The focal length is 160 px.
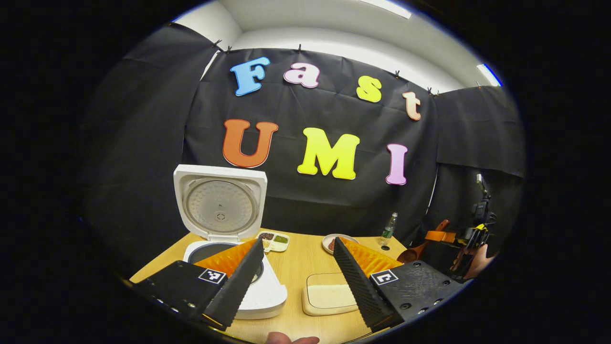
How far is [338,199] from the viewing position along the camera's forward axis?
0.833 meters

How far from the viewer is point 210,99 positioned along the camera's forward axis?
66.5 cm

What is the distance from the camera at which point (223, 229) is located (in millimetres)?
352

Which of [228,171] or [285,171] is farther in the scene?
[285,171]

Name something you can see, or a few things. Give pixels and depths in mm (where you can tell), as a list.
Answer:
- white rice cooker [267,296]
- divided condiment dish [273,240]: 621 mm

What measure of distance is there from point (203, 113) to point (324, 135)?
722mm

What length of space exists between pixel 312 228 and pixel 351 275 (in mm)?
807

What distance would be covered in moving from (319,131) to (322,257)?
2.335 feet

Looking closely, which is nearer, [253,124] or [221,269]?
[221,269]

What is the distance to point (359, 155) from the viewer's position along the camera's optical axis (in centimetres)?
82.8

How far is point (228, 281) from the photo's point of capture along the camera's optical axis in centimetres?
6.2

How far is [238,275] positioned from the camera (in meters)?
0.073

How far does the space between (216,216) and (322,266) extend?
0.432 metres

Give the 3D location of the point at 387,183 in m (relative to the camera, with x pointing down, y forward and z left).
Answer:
(0.058, 0.818, -0.499)

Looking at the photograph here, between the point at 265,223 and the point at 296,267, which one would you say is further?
the point at 265,223

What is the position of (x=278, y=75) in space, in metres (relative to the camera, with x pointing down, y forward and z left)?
(-0.681, 0.733, 0.158)

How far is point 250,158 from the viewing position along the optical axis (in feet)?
2.568

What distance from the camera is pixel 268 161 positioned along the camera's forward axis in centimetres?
79.8
